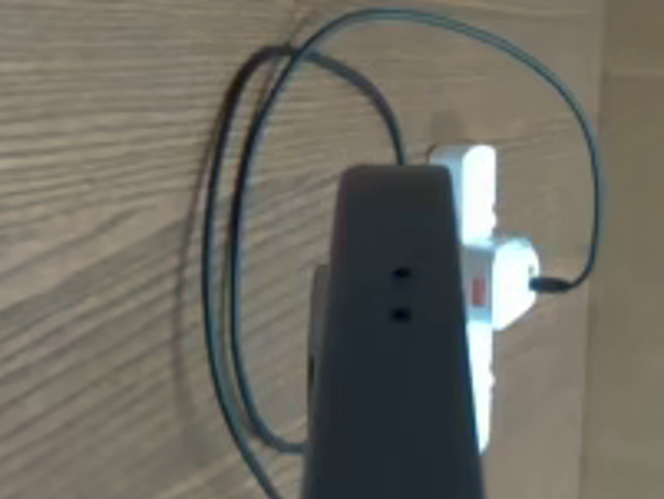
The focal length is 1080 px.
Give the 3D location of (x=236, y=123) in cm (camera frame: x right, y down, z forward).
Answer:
(-4.0, -5.4, 46.6)

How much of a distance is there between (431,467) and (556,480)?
942mm

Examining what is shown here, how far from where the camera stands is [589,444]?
1.061m

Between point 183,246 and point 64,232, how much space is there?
70 mm

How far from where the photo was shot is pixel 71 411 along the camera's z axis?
391 mm

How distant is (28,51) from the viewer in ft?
1.166

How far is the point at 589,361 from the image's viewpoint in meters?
1.046

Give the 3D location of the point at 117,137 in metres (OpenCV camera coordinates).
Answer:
(-0.078, -0.041, 0.399)

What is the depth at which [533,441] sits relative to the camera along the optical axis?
2.976ft

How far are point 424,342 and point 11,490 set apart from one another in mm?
300

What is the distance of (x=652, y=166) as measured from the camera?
0.984 metres

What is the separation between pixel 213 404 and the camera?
1.545 feet

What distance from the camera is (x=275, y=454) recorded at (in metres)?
0.521

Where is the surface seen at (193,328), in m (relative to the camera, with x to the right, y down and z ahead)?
(-0.057, 0.033, 0.453)

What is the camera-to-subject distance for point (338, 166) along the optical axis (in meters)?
0.553
